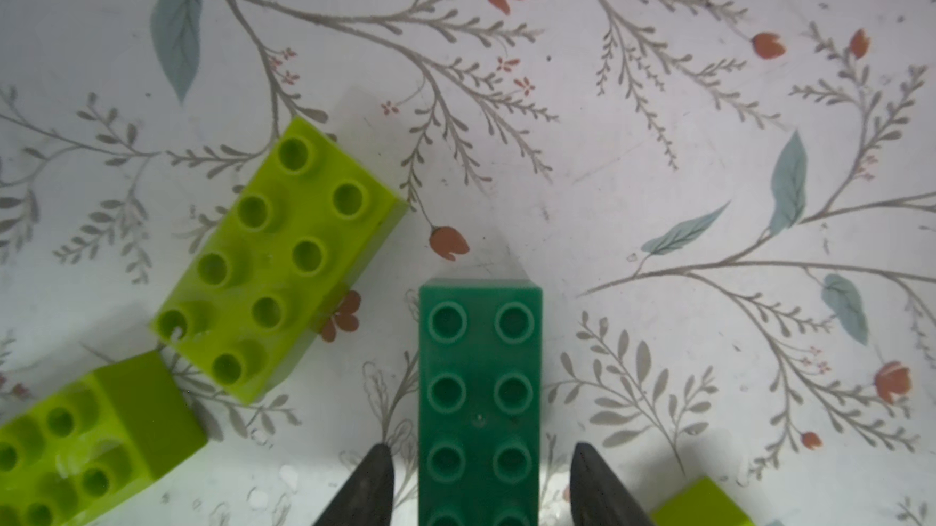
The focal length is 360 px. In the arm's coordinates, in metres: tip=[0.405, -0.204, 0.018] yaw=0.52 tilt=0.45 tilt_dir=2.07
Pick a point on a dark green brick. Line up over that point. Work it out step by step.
Dark green brick: at (480, 385)
Spot straight below the gripper: (487, 461)
Offset right in the picture ≈ -0.002 m
Offset up in the picture ≈ 0.021 m
Picture right, in the arm's axes = (cos(yaw), sin(yaw)) = (cos(0.52), sin(0.52)) = (0.868, 0.497)
Picture up, in the arm's axes = (-sin(yaw), cos(yaw)) = (-0.497, 0.868)
Move = offset right × picture right + offset up × picture up = -0.002 × (0.868, 0.497) + 0.021 × (-0.497, 0.868) = (-0.012, 0.017) m
Goal = tip + move = (0.405, -0.204) + (-0.012, 0.017) = (0.393, -0.187) m
Length of the move = √((-0.012)² + 0.017²) = 0.021 m
Already lined up (within 0.02 m)? 0.021 ≥ 0.02, so no
